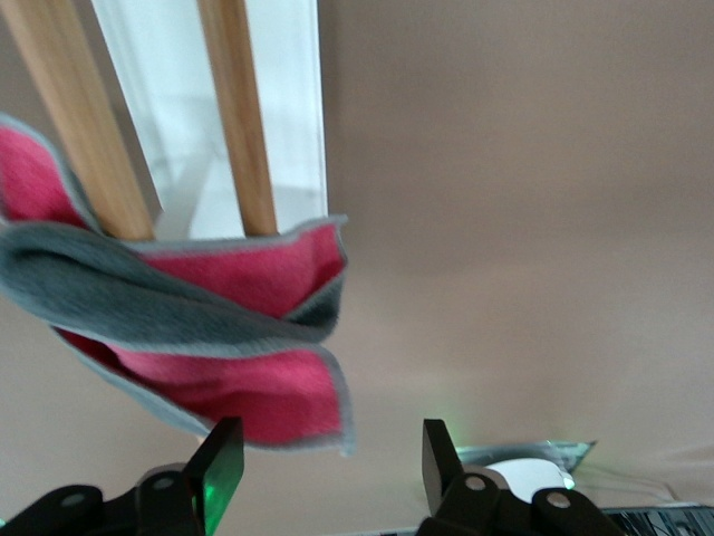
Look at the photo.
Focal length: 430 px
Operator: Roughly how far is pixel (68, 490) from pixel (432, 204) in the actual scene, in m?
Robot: 0.255 metres.
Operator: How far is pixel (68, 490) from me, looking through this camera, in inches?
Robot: 4.1 inches.
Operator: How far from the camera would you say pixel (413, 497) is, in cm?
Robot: 62.1 centimetres.
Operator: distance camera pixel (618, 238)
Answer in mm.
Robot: 342 millimetres.
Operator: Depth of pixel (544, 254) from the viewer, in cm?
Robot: 34.4 centimetres.
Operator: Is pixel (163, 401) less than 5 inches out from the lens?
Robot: Nope.
